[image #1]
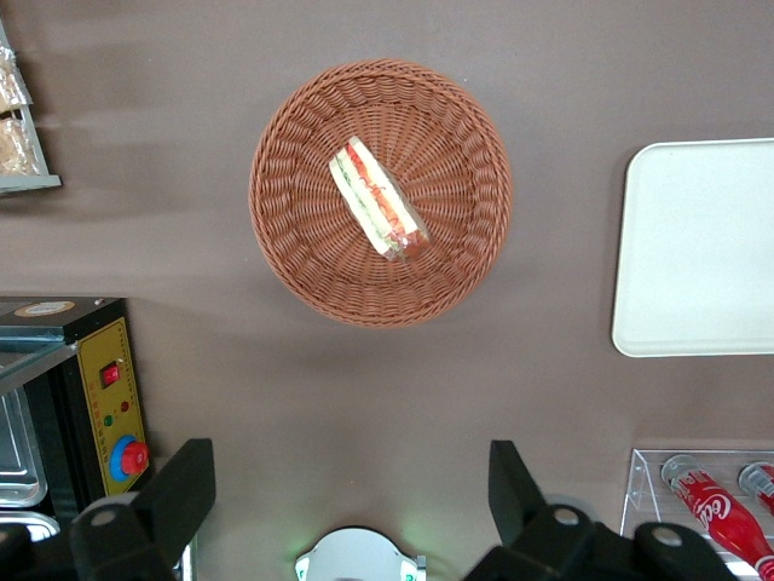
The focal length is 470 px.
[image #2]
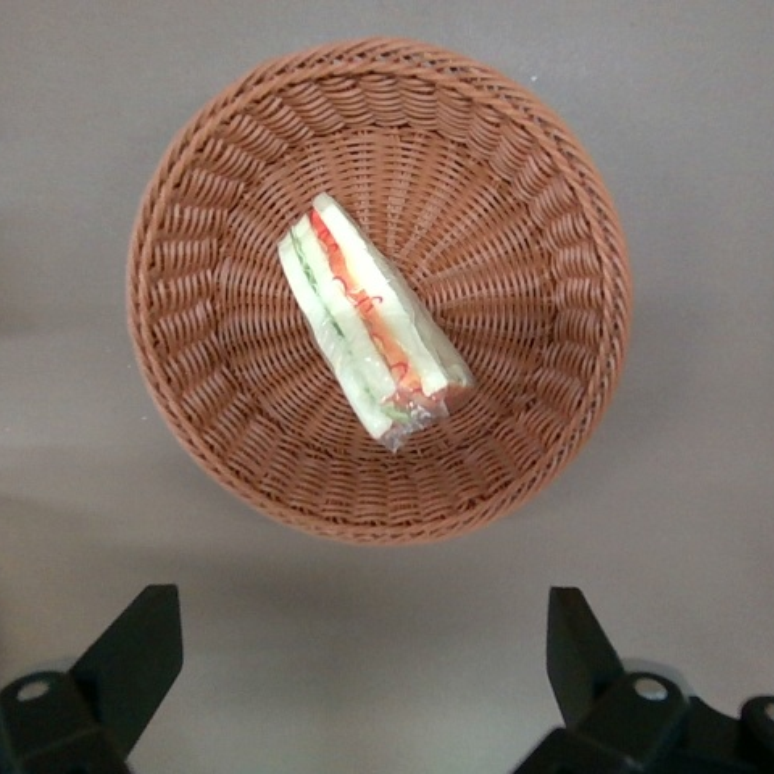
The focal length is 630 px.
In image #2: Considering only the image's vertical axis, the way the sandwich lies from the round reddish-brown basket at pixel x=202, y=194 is down.
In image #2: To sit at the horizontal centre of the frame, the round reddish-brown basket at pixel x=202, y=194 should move right.
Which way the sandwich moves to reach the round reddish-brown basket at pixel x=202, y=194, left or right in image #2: left.
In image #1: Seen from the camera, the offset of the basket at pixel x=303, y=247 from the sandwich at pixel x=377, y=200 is 0.095 m left, 0.037 m down and 0.102 m forward.
